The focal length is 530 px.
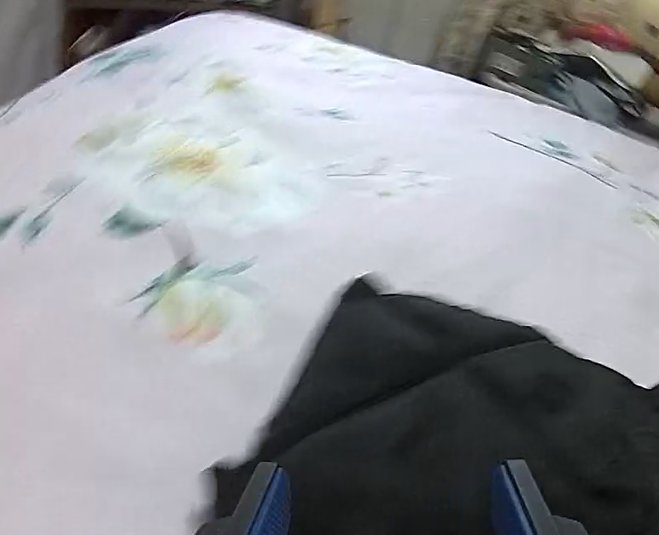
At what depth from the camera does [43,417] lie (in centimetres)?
20.3

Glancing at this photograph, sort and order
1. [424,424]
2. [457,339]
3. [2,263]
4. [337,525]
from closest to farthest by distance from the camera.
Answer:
1. [337,525]
2. [424,424]
3. [457,339]
4. [2,263]

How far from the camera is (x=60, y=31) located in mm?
1303

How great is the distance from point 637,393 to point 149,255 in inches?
10.66

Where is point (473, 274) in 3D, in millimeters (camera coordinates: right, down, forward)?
(109, 4, 389)

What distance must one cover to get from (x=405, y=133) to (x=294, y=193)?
238mm

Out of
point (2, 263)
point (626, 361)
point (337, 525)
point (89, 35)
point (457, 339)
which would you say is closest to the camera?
point (337, 525)

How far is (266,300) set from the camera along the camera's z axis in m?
0.308

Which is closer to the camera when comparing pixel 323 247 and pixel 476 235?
pixel 323 247

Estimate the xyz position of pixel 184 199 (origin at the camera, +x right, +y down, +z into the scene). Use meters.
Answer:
(-0.103, -0.050, 0.362)

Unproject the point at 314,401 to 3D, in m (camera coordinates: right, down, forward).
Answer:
(-0.005, 0.045, 0.173)

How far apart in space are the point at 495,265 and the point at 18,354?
0.342 m

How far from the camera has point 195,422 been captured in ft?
0.756

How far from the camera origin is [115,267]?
11.37 inches

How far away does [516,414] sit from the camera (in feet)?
0.531

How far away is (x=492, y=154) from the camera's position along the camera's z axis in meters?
0.617

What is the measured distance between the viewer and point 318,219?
392mm

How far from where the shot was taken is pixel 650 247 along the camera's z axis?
1.740 feet

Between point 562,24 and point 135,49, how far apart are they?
1393 millimetres

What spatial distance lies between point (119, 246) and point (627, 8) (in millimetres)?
1853

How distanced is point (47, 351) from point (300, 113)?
1.324 feet

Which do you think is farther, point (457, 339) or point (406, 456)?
point (457, 339)

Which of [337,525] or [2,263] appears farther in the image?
[2,263]
